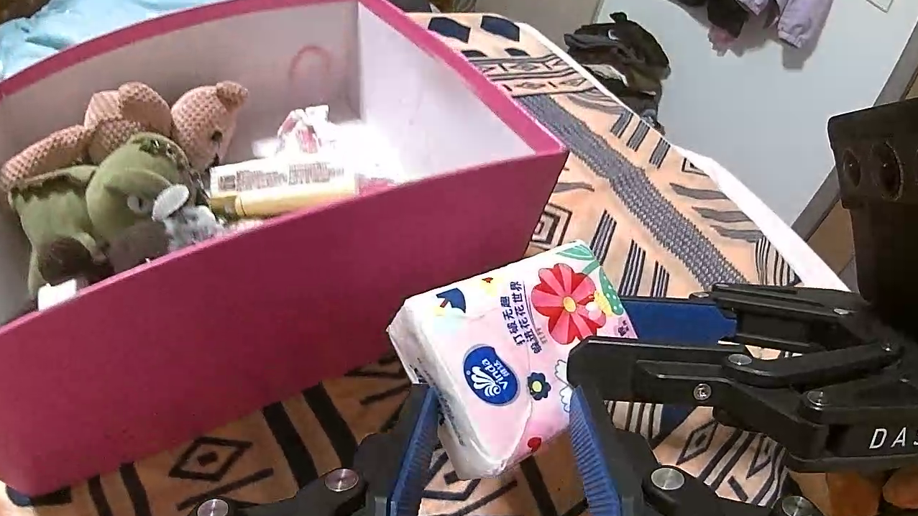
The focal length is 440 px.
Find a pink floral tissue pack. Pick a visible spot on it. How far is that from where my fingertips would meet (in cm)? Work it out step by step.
Where the fingertips would meet: pixel (505, 400), depth ≈ 13.1 cm
Pink floral tissue pack: pixel (492, 340), depth ≈ 11.8 cm
Ahead = object depth - fingertip depth = 11.8 - 13.1 = -1.3 cm
Right of the fingertips ≈ -0.3 cm
Down from the fingertips ≈ -2.0 cm
Total distance = √(ahead² + right² + down²) = √((-1.3)² + (-0.3)² + (-2.0)²) = 2.4 cm
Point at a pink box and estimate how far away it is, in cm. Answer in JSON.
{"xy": [185, 343], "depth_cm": 11.4}
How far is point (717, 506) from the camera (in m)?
0.067
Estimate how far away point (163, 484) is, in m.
0.133
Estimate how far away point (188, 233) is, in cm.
15.2
